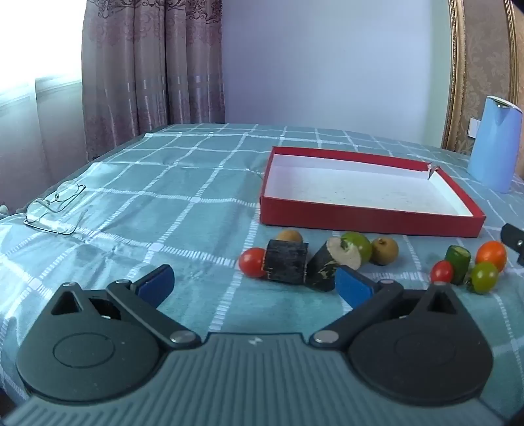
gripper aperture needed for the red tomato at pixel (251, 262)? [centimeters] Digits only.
2.2

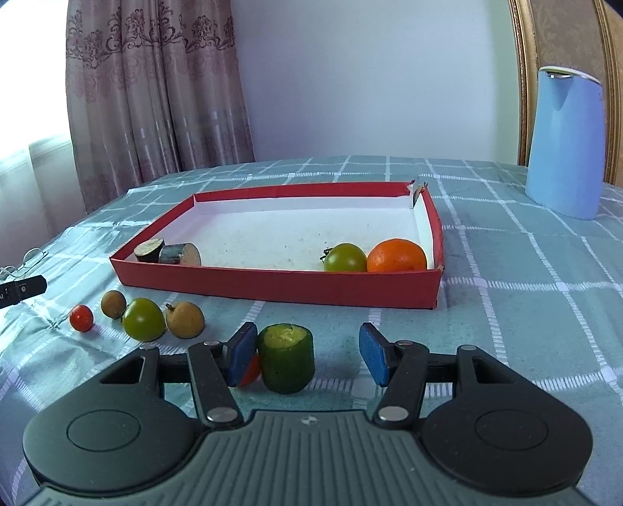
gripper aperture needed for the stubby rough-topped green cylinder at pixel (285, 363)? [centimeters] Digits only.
2.9

